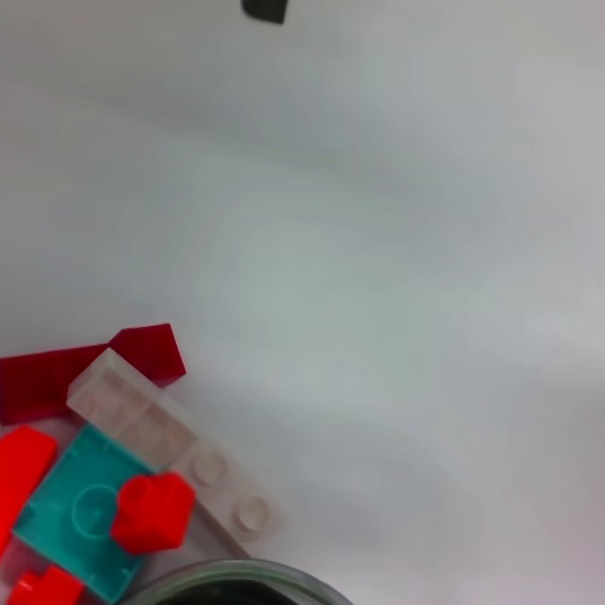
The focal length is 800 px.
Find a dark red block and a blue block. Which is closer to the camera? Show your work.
Dark red block: pixel (148, 348), depth ~ 21.8 cm
Blue block: pixel (66, 519), depth ~ 19.5 cm
Comparison: 19.5 < 21.8
Closer: blue block
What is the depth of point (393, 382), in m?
0.241
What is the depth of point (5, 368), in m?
0.205
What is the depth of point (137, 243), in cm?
23.8
